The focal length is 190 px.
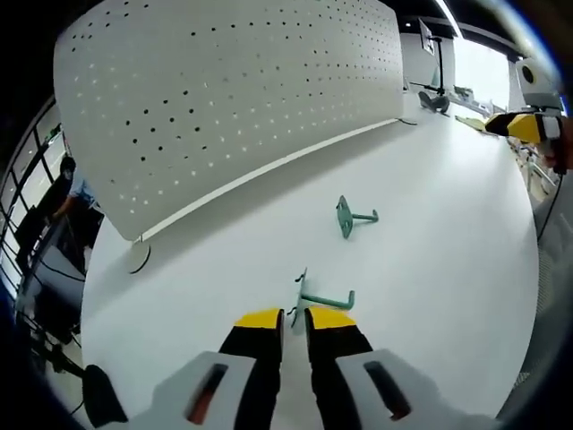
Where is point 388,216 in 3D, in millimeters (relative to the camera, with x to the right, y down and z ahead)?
(102, -3, 181)

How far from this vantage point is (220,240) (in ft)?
0.634

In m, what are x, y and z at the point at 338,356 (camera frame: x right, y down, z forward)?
(0.017, 0.047, 0.051)

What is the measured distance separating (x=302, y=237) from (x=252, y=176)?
0.148 meters

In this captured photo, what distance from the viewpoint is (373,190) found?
8.49 inches

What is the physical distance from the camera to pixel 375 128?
386mm

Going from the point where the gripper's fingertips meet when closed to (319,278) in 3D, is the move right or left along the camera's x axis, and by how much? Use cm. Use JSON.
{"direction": "right", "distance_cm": 2.5}

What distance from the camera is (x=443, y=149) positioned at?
0.284 meters

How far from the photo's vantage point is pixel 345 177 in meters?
0.244

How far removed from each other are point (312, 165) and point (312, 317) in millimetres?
235

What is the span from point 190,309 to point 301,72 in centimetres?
33.2

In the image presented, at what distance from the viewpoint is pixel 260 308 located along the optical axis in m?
0.133

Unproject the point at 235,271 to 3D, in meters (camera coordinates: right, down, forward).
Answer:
(-0.050, 0.047, 0.162)

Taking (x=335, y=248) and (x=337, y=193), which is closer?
(x=335, y=248)

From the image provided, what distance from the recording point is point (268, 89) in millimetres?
215

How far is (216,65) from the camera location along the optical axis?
15.9 centimetres

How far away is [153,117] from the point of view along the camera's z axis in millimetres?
151

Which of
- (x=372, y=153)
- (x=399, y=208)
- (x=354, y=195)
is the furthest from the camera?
(x=372, y=153)

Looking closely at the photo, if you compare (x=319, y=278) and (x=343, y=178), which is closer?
(x=319, y=278)

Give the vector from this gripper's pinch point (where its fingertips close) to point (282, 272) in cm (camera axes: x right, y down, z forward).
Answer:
(-0.5, -0.6, 3.1)

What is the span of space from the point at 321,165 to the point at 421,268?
0.663ft

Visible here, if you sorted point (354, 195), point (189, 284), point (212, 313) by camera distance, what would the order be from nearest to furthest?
point (212, 313)
point (189, 284)
point (354, 195)

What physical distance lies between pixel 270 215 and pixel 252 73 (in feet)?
0.620

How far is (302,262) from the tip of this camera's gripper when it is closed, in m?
0.040

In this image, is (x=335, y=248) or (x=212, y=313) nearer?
(x=212, y=313)

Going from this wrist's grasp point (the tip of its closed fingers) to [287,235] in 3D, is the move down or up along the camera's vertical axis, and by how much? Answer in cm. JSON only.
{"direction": "up", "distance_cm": 3.5}

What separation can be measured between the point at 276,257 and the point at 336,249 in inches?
2.13
